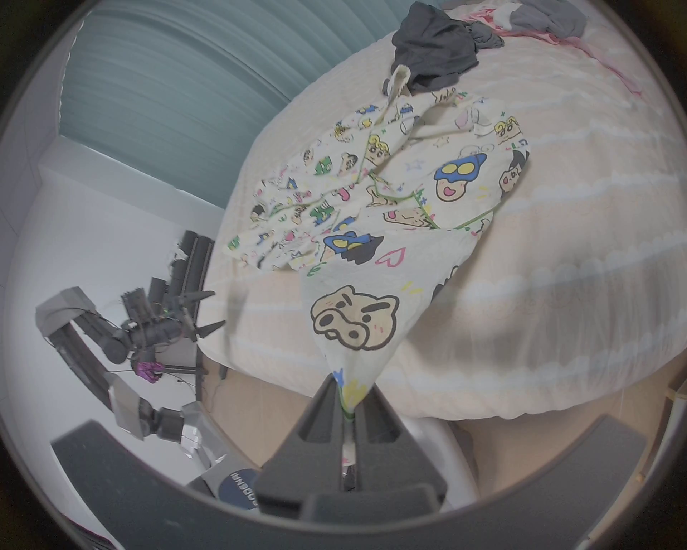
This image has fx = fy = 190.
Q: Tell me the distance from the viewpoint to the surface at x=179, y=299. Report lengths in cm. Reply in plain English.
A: The camera is separated from the surface at x=179, y=299 by 31.8 cm.
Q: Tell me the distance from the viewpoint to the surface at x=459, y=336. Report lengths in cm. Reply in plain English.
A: The camera is separated from the surface at x=459, y=336 by 14.2 cm.
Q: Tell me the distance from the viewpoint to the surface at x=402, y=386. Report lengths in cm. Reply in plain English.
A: The camera is separated from the surface at x=402, y=386 by 16.4 cm.
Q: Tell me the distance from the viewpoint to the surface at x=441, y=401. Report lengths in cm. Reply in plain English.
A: The camera is separated from the surface at x=441, y=401 by 14.1 cm.
